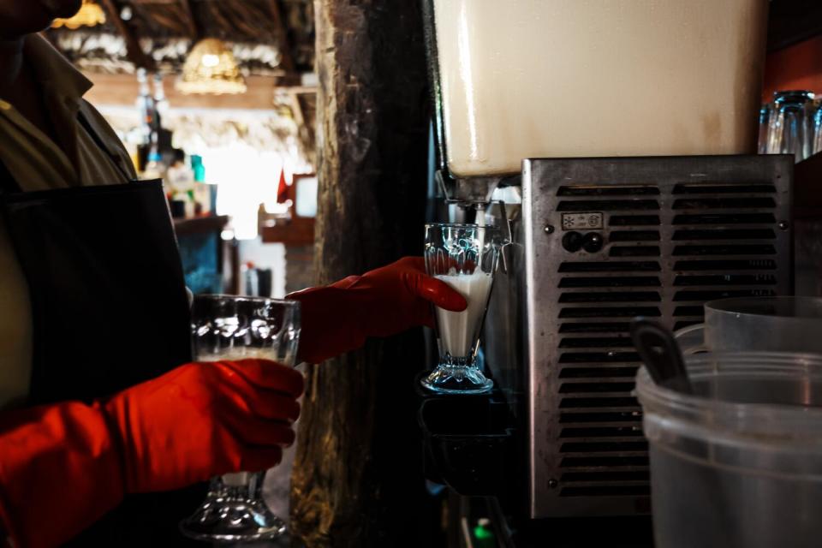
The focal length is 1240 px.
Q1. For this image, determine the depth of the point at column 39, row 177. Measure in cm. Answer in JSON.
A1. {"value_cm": 116.9}

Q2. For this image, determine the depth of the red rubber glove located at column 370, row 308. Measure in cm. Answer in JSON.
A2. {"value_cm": 128.3}

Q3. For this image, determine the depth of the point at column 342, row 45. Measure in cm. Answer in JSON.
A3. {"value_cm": 168.4}

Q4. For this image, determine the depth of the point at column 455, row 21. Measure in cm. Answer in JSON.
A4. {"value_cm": 98.8}

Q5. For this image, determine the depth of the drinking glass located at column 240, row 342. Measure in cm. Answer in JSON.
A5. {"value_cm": 98.7}

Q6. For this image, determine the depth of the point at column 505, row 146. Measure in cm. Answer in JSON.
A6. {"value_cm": 98.7}

